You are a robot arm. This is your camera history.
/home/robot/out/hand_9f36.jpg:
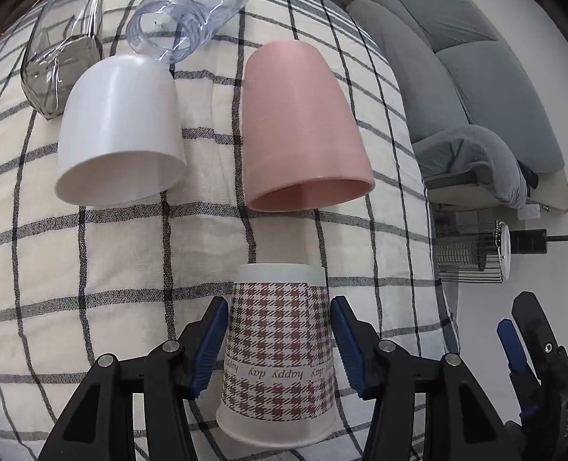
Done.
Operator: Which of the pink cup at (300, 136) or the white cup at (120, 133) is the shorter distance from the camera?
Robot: the white cup
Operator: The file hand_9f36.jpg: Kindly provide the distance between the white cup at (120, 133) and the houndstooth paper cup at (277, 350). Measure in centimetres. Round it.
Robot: 11 centimetres
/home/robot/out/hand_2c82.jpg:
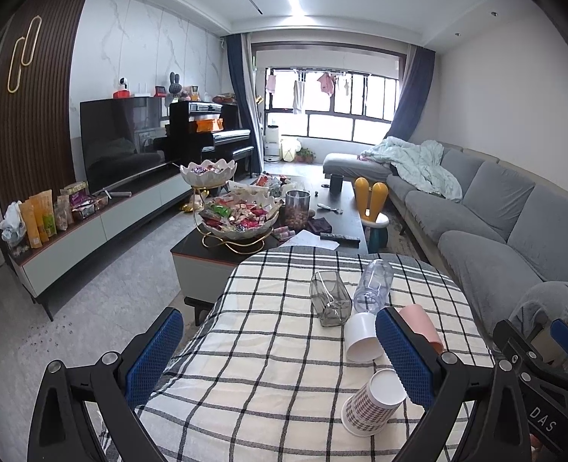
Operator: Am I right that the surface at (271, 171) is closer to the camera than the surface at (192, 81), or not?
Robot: no
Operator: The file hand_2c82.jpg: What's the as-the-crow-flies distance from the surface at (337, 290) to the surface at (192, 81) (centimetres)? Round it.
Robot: 307 centimetres
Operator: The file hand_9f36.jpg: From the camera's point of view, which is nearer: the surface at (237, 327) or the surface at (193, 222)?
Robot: the surface at (237, 327)
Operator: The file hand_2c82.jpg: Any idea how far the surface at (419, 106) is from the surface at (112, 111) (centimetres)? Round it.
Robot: 365 centimetres
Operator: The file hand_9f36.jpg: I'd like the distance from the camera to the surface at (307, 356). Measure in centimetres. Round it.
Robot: 9 centimetres
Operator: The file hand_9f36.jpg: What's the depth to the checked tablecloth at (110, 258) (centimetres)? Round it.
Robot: 11 centimetres
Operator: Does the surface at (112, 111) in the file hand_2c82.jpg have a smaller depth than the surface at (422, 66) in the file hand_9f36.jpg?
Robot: no
